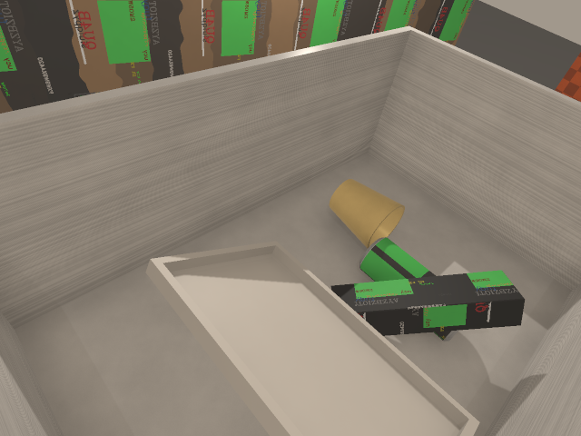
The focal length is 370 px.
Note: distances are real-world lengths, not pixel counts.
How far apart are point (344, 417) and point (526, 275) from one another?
41.2 centimetres

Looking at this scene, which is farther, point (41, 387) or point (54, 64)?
point (54, 64)

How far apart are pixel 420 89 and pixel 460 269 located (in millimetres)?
273

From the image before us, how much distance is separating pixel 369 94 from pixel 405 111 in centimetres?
7.2

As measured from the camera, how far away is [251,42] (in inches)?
33.21

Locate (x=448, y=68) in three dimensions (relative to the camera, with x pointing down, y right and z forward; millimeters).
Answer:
(-210, 221, 526)

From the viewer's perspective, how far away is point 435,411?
0.970 ft

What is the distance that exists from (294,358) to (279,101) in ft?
0.95

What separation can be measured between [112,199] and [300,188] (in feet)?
0.99

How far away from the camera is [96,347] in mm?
374

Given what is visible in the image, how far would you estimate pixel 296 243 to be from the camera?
0.51 meters

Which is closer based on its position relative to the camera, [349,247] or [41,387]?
[41,387]

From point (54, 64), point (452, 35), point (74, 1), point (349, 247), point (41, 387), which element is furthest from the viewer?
point (452, 35)

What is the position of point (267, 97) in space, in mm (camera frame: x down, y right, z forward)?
(-135, -26, 421)

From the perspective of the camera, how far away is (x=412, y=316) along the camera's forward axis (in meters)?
0.38

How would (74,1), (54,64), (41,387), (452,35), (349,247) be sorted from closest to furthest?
(41,387)
(349,247)
(74,1)
(54,64)
(452,35)

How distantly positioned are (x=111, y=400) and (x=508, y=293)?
1.289 feet

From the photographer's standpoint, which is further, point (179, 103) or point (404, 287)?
point (404, 287)

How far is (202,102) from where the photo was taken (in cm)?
36.3

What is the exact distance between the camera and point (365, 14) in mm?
940

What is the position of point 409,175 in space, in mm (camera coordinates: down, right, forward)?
(-73, 206, 645)

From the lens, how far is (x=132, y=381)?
0.36m

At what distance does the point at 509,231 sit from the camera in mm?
556
